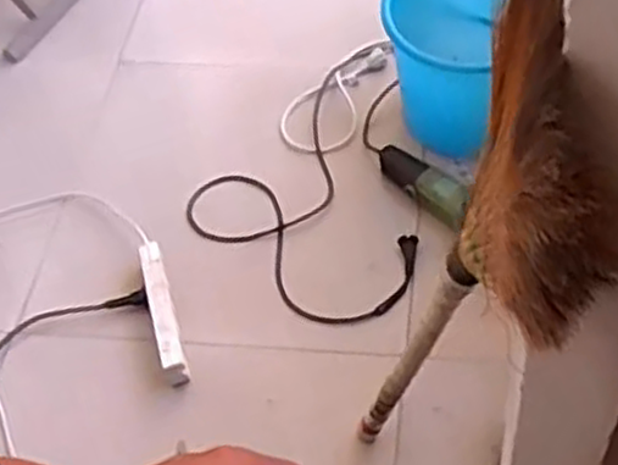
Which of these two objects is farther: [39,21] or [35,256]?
[39,21]

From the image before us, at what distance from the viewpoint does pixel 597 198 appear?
0.491m

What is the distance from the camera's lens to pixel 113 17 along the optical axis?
1.835m

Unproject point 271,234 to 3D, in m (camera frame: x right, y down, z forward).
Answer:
(-0.060, 0.004, 1.500)

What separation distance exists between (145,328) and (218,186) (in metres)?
0.294

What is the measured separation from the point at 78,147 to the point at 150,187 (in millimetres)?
162

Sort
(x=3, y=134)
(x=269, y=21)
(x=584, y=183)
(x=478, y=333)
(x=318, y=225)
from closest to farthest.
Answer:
(x=584, y=183)
(x=478, y=333)
(x=318, y=225)
(x=3, y=134)
(x=269, y=21)

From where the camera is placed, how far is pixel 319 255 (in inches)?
57.58

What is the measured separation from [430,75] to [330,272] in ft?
1.135

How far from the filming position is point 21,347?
4.638 ft

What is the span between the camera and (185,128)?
5.443 feet

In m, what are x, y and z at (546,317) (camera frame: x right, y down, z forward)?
(0.134, 0.048, 0.501)

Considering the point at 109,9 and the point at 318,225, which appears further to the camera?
the point at 109,9

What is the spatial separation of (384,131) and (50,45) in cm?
70.1

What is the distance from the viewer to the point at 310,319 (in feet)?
4.618

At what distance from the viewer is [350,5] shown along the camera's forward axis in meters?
1.898

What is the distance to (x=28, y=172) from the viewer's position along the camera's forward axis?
1616 mm

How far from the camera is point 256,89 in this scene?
167.8 cm

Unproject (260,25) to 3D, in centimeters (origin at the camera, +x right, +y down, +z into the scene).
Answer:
(-10.0, -43.4, 192.3)

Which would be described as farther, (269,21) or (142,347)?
(269,21)

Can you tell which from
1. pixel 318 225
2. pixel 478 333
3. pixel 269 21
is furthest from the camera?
pixel 269 21

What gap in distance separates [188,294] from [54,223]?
0.886 ft

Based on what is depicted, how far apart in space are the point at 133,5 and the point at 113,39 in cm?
10.1
